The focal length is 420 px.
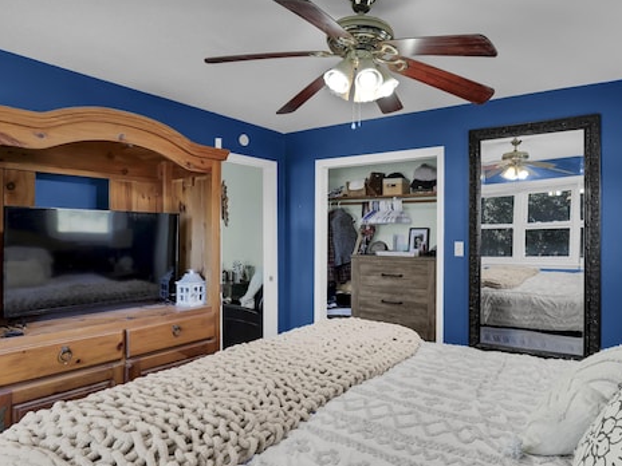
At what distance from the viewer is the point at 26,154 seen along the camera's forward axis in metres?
2.63

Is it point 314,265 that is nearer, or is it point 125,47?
point 125,47

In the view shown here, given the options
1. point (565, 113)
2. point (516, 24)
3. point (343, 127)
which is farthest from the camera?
point (343, 127)

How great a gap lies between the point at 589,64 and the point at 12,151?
3561 millimetres

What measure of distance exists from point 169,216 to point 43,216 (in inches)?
30.6

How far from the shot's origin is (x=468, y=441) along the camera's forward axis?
1228mm

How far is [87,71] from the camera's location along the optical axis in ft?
9.20

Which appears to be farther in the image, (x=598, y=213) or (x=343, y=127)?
(x=343, y=127)

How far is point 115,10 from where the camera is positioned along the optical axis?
79.8 inches

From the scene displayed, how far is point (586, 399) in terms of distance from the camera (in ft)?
3.75

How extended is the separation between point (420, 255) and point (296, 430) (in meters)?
2.96

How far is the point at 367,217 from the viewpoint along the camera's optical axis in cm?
506

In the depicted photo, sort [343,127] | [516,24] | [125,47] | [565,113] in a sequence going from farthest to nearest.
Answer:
[343,127]
[565,113]
[125,47]
[516,24]

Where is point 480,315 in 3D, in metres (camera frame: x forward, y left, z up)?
(3.27, -1.37, -0.66)

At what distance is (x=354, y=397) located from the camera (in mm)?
1560

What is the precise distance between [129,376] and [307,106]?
2363 mm

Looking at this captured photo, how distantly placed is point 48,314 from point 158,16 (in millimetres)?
1820

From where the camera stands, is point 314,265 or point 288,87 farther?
point 314,265

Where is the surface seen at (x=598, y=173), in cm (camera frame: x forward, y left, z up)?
(279, -204, 42)

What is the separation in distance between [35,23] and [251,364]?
2.01 metres

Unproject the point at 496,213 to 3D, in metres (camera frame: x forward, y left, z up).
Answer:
(3.23, -1.49, 0.16)

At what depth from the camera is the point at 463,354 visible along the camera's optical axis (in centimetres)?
213

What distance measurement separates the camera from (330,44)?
184 cm
